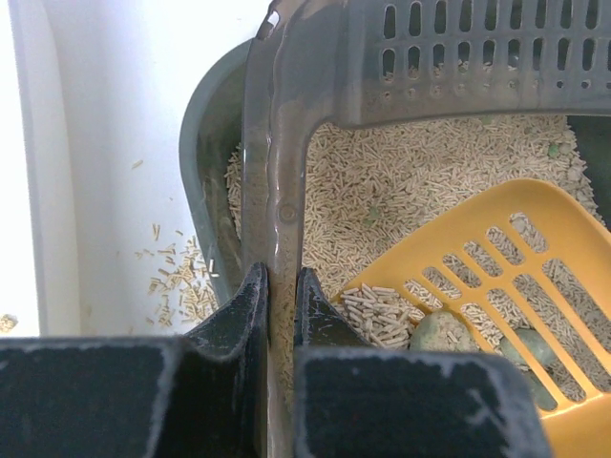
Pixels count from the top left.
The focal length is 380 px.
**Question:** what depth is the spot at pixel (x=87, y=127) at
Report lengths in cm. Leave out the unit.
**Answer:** 24

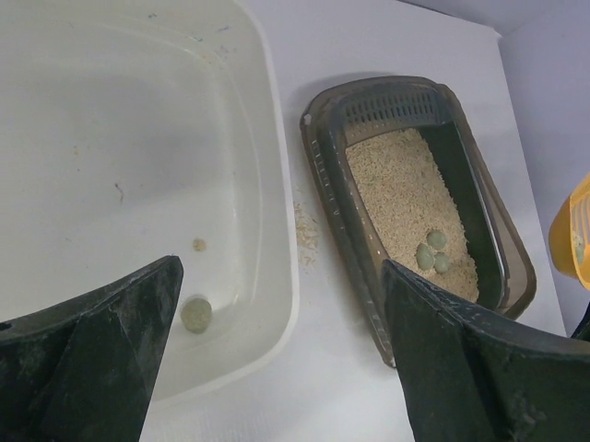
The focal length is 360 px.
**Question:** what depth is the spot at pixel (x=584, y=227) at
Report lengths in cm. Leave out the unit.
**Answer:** 33

